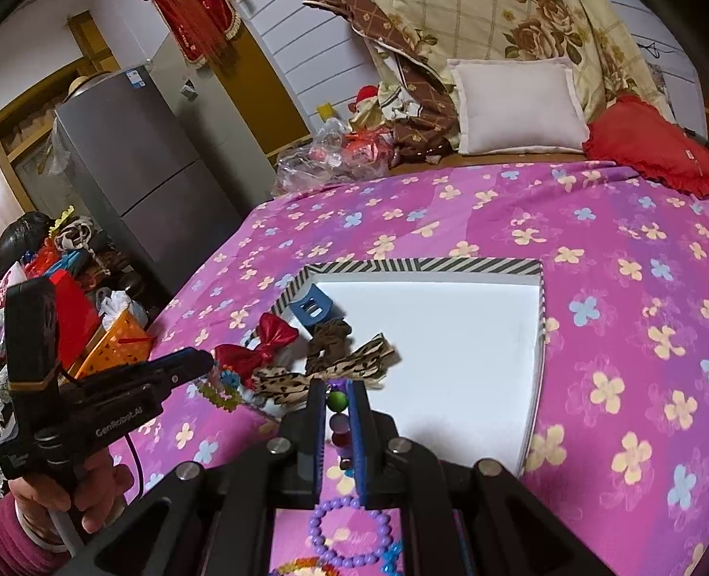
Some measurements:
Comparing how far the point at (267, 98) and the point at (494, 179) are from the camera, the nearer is the point at (494, 179).
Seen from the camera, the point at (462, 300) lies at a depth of 31.3 cm.
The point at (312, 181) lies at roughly 90.6 cm from the camera.
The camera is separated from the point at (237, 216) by 150.3 cm.
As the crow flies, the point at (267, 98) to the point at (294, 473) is 149.9 cm.
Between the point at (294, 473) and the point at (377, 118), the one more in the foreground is the point at (294, 473).
